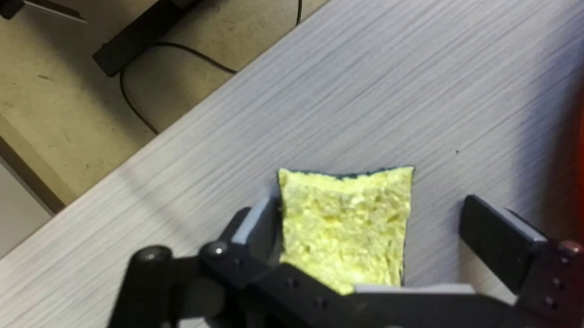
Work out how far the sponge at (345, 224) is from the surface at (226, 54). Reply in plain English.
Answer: ~1031 mm
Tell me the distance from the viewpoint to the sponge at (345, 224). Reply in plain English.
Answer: Depth: 142 mm.
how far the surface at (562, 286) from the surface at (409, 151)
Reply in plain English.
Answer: Roughly 72 mm.
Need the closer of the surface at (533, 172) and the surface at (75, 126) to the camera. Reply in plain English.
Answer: the surface at (533, 172)
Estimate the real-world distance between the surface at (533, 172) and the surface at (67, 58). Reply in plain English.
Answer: Close to 1220 mm.
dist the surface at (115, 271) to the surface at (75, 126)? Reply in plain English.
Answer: About 1121 mm.
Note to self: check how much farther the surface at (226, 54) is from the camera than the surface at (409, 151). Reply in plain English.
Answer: 939 mm more distance.
